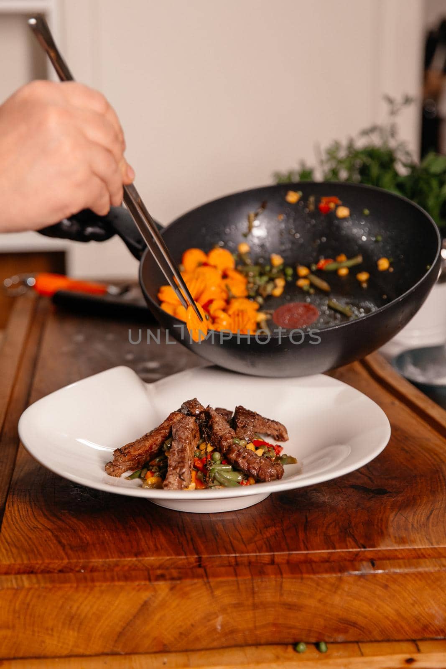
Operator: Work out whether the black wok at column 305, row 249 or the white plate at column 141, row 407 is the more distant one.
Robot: The black wok, I'd say.
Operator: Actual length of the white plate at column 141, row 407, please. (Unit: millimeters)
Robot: Roughly 284mm.
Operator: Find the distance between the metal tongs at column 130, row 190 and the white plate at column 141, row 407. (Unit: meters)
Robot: Just about 0.174m.
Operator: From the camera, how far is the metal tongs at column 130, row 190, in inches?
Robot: Roughly 31.9in from the viewpoint.
